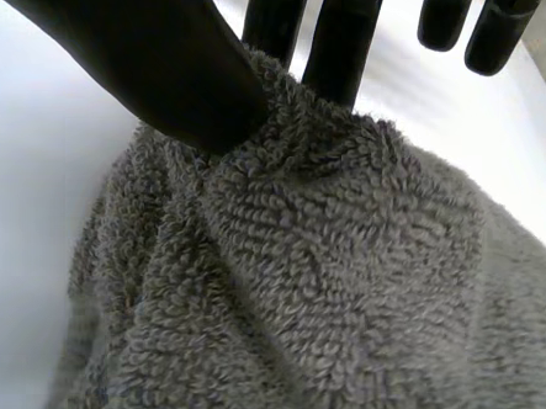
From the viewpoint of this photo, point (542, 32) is 76 centimetres away.
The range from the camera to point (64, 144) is 16 centimetres.
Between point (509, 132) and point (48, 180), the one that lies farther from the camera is point (509, 132).
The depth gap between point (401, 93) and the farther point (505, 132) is 12 centimetres.
